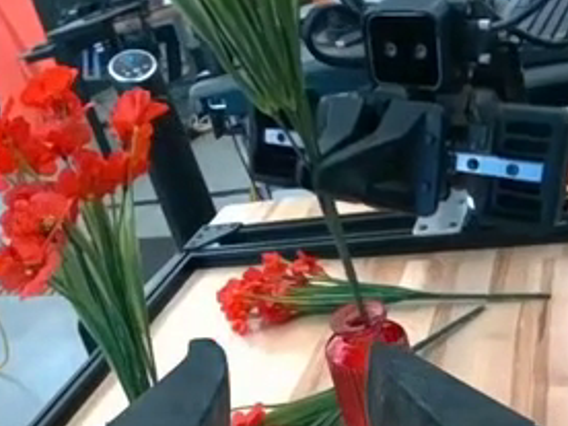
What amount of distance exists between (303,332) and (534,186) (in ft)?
1.11

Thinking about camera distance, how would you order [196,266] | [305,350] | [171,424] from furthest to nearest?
[196,266] > [305,350] > [171,424]

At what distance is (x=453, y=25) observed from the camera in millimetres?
364

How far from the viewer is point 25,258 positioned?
0.30 metres

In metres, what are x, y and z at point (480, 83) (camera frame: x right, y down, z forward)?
(0.127, -0.084, 0.450)

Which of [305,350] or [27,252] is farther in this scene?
[305,350]

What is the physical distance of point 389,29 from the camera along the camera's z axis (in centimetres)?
37.7

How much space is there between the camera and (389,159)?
348mm

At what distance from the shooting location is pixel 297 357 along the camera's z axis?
1.994ft

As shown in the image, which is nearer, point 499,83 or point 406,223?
point 499,83

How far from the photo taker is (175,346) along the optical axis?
2.228 ft

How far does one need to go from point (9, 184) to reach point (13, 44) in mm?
5567

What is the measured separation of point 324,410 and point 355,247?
26.7cm

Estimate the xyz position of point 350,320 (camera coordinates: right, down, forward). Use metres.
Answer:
(0.041, 0.067, 0.415)

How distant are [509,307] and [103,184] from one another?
397mm

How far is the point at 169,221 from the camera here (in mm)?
1759

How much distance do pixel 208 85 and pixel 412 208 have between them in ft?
2.73

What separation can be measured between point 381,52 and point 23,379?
2.44 m

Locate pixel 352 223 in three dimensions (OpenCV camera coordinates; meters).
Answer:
(0.079, 0.013, 0.791)

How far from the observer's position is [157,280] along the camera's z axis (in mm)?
794

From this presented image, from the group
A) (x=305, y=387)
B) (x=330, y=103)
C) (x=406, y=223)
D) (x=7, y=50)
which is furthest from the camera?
(x=7, y=50)

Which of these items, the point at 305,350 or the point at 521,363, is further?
the point at 305,350

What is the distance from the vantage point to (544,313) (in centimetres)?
56.7
